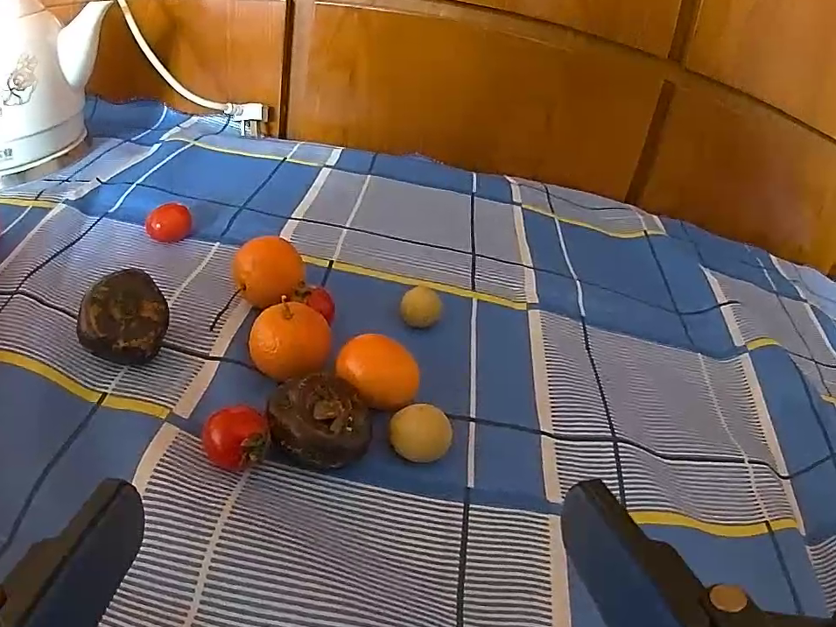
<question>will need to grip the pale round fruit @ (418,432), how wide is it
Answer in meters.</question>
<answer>approx. 0.027 m</answer>
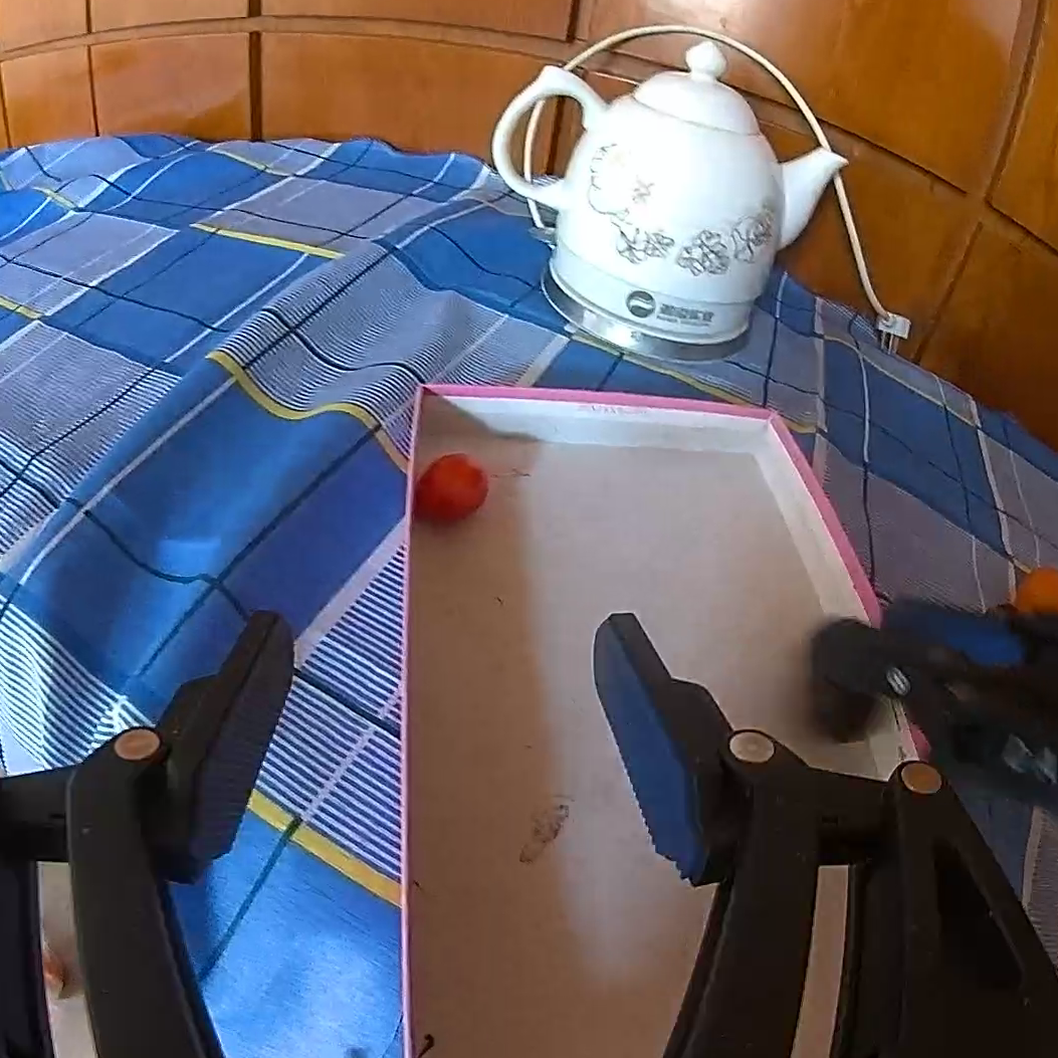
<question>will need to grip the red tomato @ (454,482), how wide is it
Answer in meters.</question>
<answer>approx. 0.030 m</answer>
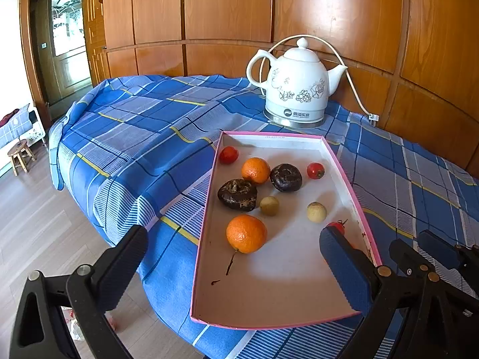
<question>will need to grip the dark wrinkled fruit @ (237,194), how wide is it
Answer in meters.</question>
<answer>approx. 0.048 m</answer>
